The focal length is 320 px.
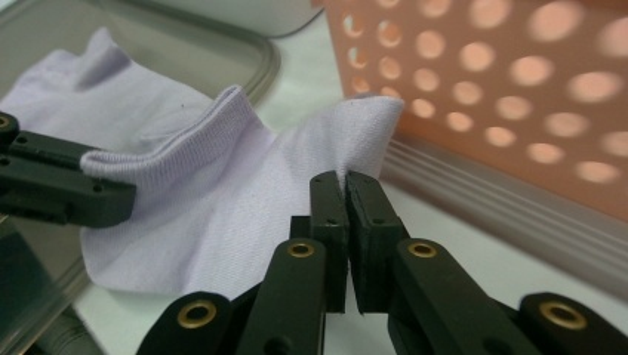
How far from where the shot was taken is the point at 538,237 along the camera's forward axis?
0.383ft

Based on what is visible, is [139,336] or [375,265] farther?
[139,336]

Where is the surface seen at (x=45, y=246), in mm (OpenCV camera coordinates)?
(-131, 34, 156)

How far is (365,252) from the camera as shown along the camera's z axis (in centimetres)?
7.2

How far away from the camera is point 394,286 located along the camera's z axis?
0.235 ft

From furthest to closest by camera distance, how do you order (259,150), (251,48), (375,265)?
(251,48) → (259,150) → (375,265)

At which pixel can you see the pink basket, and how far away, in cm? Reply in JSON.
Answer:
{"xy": [519, 89], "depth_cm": 9.6}

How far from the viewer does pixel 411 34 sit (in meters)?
0.104

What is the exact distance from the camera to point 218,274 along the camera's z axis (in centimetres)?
10.7

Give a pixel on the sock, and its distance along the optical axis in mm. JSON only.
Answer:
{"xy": [222, 170], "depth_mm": 132}

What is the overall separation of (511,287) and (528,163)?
45mm

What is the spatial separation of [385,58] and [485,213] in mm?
71

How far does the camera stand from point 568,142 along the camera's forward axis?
0.100 meters

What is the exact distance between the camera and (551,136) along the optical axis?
10.2 centimetres

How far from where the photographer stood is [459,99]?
0.373 feet

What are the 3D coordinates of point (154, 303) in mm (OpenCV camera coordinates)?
(-62, 50, 126)

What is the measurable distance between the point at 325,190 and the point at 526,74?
2.61 inches

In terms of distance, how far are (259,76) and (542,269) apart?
0.540ft

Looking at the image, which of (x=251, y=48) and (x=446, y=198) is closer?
(x=446, y=198)
